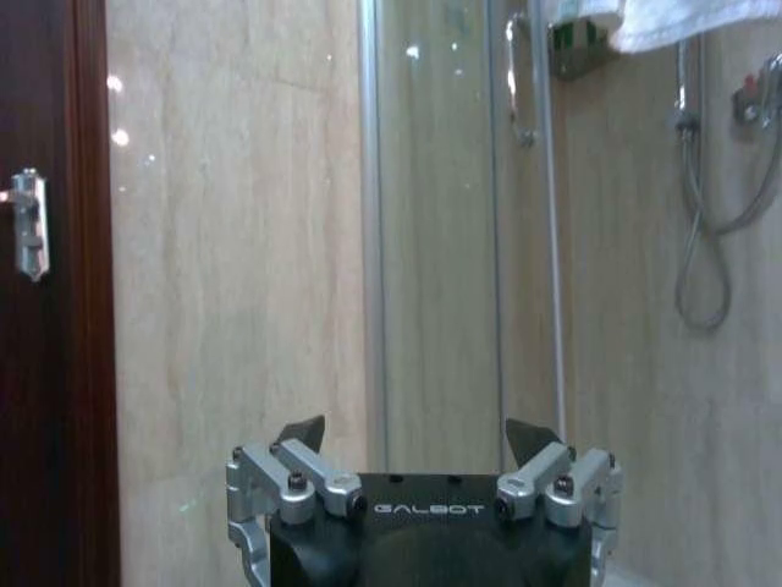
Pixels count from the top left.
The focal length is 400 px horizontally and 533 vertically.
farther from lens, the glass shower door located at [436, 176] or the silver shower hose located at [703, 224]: the silver shower hose
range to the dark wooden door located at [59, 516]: 70.6 centimetres
